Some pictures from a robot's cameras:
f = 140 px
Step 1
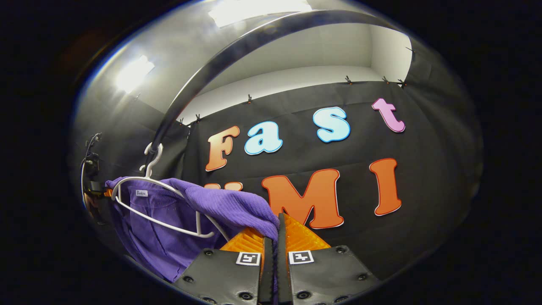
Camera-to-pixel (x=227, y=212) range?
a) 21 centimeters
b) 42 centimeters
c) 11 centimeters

c) 11 centimeters

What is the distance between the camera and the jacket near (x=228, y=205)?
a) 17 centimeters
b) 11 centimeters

b) 11 centimeters

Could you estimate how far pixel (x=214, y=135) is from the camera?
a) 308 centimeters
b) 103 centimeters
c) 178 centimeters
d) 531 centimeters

b) 103 centimeters

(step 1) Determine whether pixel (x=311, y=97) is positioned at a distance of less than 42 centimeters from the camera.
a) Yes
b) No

b) No

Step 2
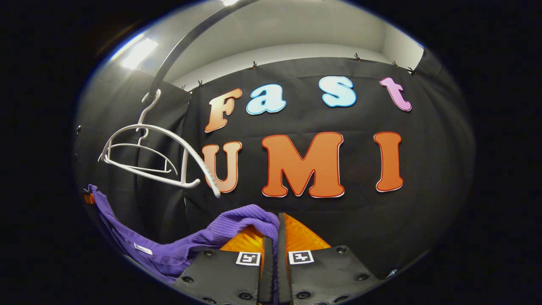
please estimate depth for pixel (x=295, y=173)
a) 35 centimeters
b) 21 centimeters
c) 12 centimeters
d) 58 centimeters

d) 58 centimeters

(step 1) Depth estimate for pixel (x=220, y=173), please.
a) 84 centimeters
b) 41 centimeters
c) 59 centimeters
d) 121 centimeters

a) 84 centimeters

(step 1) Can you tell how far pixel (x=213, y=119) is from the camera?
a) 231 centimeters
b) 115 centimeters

b) 115 centimeters

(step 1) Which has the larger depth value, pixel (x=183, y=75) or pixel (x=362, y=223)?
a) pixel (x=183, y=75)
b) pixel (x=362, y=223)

a) pixel (x=183, y=75)

